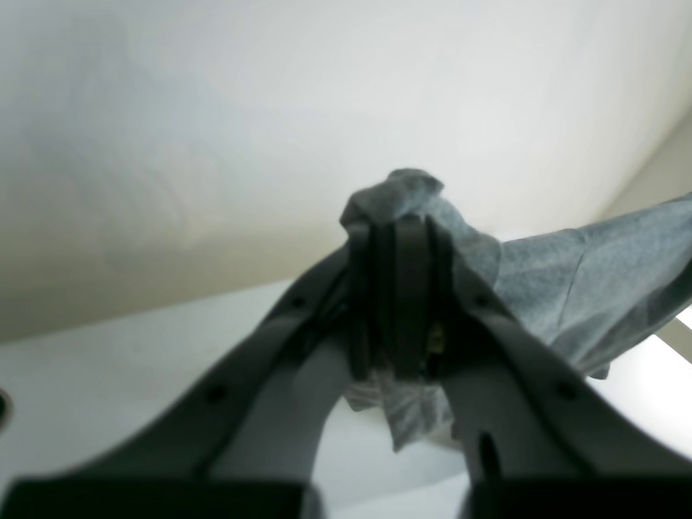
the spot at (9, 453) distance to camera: 41 centimetres.
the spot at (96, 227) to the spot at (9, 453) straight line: 23 centimetres.
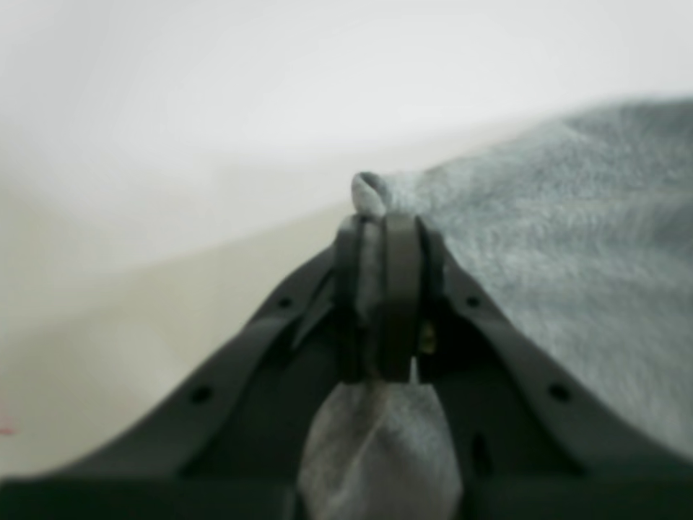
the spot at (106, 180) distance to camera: 22 centimetres.
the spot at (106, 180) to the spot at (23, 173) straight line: 5 centimetres.
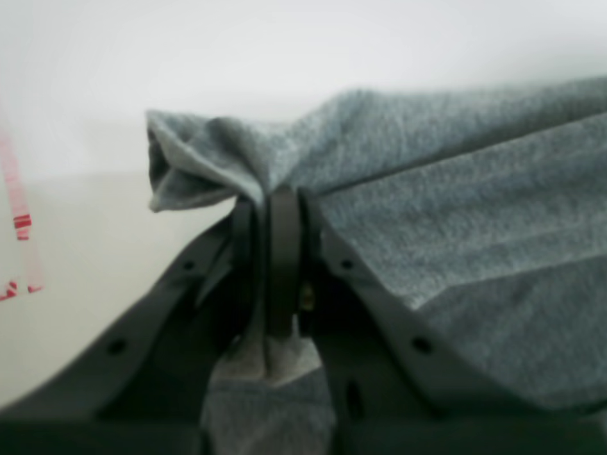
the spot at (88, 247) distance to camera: 19 centimetres.
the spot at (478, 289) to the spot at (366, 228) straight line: 6 centimetres.
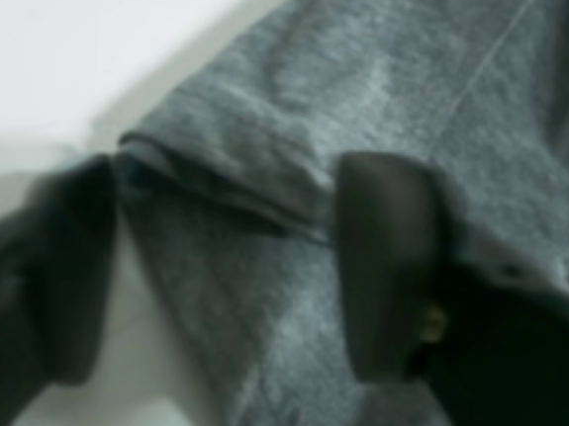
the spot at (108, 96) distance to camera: 13 centimetres.
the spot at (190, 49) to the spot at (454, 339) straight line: 10 centimetres.
